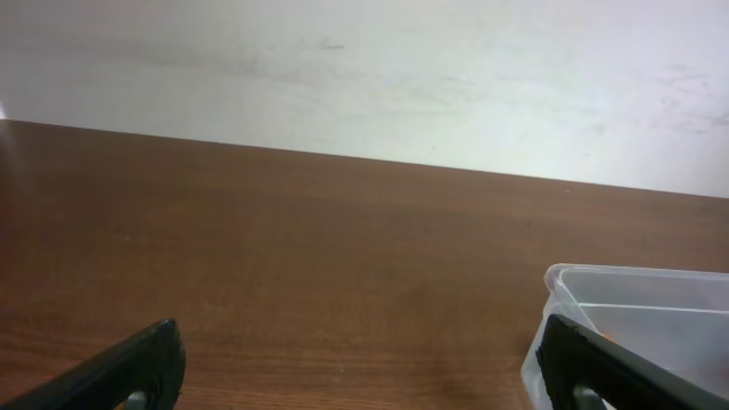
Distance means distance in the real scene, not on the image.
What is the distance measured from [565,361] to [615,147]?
0.67m

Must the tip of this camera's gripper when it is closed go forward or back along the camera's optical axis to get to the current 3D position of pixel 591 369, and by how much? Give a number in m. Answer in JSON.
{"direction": "back", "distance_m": 0.020}

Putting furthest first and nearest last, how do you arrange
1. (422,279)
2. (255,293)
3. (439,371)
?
(422,279)
(255,293)
(439,371)

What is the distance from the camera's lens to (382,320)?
0.32 meters

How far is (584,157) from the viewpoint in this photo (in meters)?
0.63

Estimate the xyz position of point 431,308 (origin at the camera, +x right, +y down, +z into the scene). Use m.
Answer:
(0.061, 0.095, 0.345)

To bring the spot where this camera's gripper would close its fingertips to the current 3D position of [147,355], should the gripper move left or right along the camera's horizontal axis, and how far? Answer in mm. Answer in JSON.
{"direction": "left", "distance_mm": 47}

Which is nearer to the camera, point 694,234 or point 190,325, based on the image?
point 190,325

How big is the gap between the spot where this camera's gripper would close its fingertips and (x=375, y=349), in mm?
217

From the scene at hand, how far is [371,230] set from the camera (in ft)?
1.46

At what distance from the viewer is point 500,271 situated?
1.331 ft

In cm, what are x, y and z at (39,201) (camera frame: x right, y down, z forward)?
(-36.8, -0.6, 41.3)

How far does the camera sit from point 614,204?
59.3 cm

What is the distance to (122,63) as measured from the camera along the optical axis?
0.55 meters

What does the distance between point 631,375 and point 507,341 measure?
0.28 m

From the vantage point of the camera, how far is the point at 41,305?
0.29 meters

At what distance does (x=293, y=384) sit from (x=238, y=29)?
48.8cm

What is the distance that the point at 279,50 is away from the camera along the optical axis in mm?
547

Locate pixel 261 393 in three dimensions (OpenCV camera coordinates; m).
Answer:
(-0.072, 0.129, 0.253)

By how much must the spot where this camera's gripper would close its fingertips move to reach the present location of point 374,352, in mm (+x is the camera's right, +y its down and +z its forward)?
(8, 83, 199)

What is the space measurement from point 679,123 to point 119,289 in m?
0.81

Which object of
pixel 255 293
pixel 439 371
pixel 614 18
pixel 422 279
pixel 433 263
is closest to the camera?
pixel 439 371

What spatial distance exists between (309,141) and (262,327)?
1.232ft

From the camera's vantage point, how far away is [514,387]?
0.922 ft

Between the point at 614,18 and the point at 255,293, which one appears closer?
the point at 255,293

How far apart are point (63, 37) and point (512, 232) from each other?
0.69 m

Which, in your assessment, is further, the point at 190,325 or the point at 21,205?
the point at 21,205
